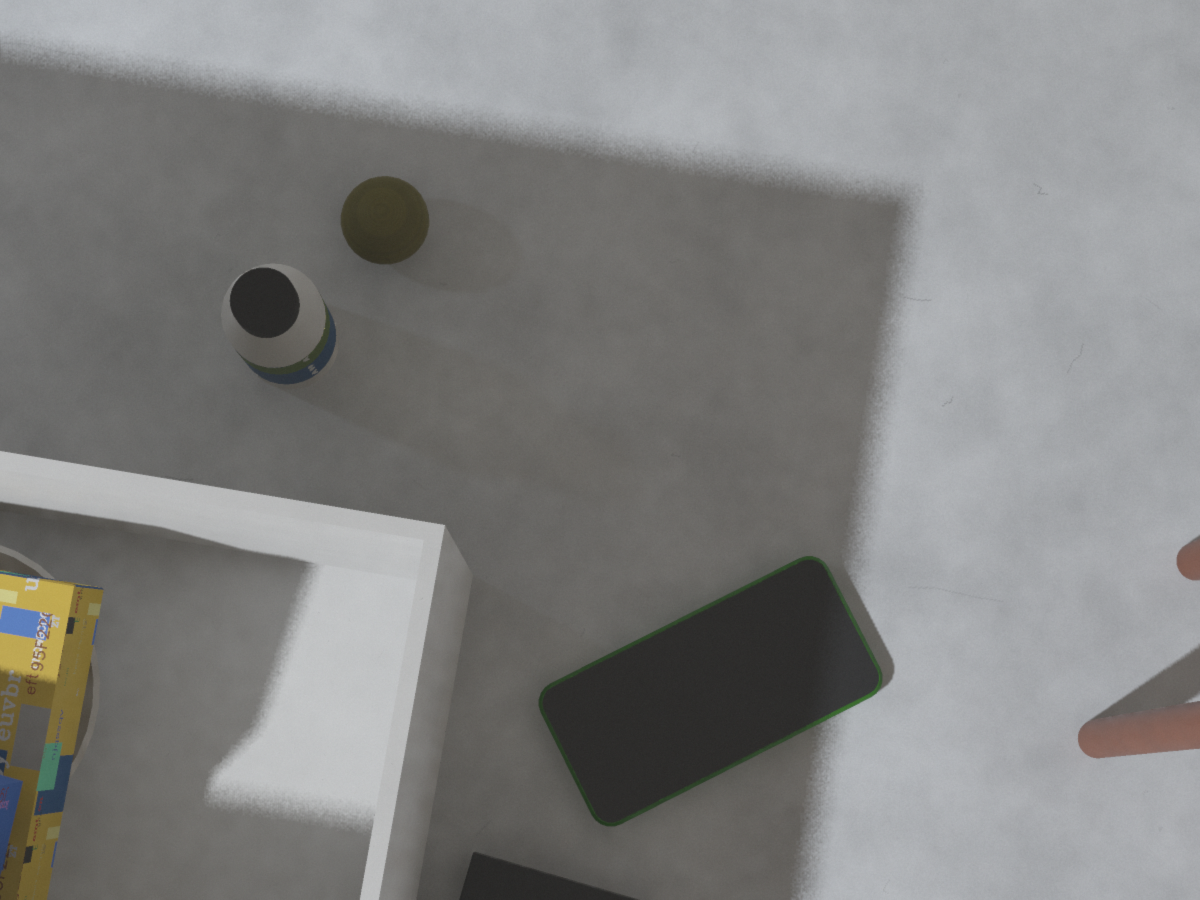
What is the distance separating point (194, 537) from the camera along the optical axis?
118.8 centimetres

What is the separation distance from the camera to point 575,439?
1.233m

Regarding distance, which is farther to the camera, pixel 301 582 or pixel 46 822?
pixel 301 582

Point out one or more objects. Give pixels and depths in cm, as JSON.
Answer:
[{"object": "phone", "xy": [710, 691], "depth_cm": 120.8}]

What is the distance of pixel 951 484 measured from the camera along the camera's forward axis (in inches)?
48.41

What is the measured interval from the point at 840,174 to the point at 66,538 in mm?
417

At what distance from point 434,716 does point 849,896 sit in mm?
228

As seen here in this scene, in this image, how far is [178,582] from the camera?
4.004ft

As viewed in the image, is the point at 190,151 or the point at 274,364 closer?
the point at 274,364

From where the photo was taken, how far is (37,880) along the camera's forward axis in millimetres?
1129

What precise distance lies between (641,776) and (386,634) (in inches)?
5.50

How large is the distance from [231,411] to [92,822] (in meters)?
0.207

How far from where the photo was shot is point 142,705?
121.2 centimetres

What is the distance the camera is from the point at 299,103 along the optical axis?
49.46 inches

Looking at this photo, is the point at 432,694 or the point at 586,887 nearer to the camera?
the point at 432,694

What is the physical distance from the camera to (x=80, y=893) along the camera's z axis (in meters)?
1.200

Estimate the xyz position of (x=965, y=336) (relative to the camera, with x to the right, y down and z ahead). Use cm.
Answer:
(17.9, -5.6, 124.0)

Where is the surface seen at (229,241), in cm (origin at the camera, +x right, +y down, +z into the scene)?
(-18.2, -10.3, 124.7)
